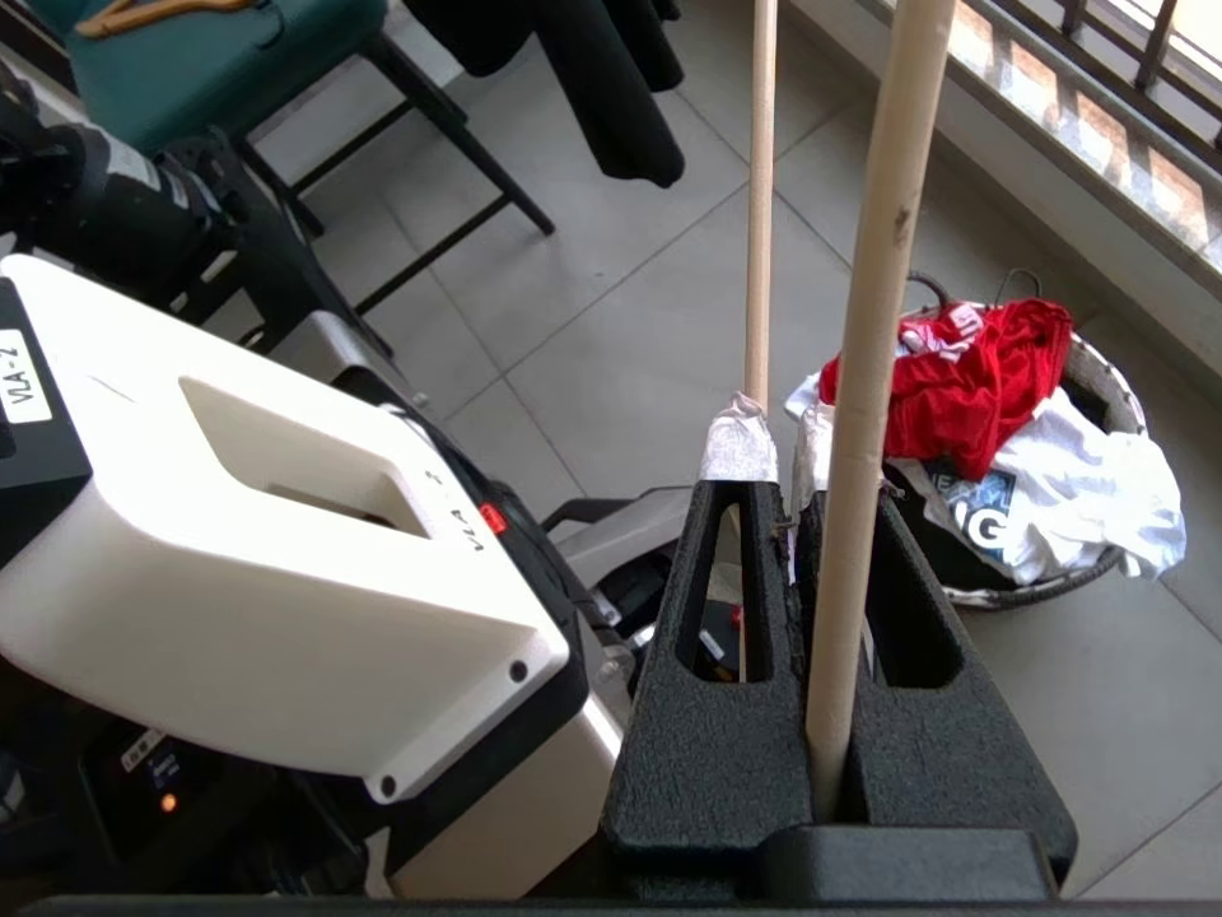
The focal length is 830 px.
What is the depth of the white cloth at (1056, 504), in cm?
84.5
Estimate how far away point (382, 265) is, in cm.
168.2
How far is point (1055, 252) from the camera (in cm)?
129.8
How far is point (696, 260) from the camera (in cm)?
150.0
